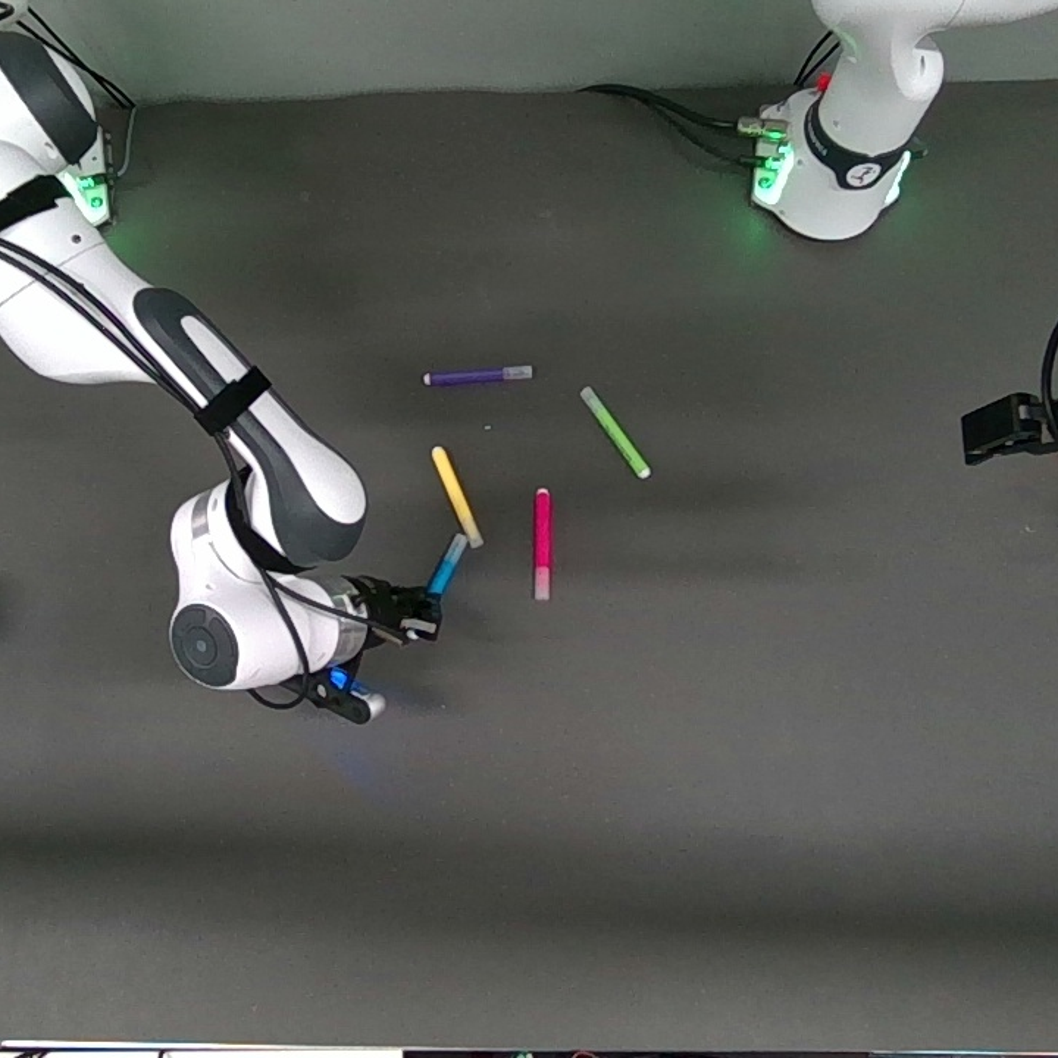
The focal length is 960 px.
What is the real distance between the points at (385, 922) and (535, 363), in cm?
66.4
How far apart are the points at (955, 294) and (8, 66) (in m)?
1.089
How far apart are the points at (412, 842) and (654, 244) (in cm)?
79.9
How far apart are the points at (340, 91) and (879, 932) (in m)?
1.218
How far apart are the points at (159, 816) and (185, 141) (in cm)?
89.8
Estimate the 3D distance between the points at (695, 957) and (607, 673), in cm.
29.1
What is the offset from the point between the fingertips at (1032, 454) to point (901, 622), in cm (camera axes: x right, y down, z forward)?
7.5, 15.7, 33.5
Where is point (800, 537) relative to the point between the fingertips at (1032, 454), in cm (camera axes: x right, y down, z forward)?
-2.0, 6.4, 37.4
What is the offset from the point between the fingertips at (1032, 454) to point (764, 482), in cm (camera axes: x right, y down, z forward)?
-5.1, 0.1, 39.9
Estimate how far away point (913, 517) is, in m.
1.090
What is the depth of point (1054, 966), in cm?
92.6
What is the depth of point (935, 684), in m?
1.024
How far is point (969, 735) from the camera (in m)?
1.003
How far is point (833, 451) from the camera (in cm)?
112.4
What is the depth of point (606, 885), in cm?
97.2
